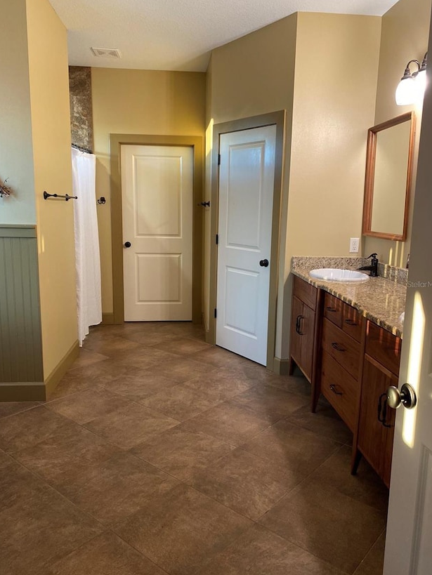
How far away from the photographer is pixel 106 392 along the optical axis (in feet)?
9.93

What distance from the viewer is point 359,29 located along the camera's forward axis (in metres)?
2.99

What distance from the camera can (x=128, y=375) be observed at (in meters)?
3.33

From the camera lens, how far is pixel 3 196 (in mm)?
2618

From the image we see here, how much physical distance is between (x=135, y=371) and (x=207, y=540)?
6.17ft

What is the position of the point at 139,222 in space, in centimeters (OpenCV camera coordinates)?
(-85, -72, 471)

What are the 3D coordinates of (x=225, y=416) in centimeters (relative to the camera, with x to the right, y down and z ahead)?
(6, 82, 269)

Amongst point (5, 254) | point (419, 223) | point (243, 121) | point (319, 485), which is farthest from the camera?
point (243, 121)

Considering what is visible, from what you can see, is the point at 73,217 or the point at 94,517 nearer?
the point at 94,517

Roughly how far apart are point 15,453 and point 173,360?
1.60 meters

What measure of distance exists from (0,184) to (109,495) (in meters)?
1.90

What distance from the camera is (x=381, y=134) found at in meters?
2.95

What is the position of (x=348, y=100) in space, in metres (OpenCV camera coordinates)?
(0.97, -1.37, 3.08)

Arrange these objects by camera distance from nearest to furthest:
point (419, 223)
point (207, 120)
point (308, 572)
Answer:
point (419, 223)
point (308, 572)
point (207, 120)

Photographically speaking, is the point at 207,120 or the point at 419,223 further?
the point at 207,120

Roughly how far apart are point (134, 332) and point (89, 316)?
0.49 metres

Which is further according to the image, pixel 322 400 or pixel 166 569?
pixel 322 400

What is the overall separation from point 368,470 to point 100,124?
3999mm

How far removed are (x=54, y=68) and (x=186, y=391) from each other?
2.51m

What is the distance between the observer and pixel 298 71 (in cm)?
302

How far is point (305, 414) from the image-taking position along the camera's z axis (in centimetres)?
273

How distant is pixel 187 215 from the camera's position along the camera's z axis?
475cm

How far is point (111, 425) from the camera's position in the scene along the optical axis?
2.57 m
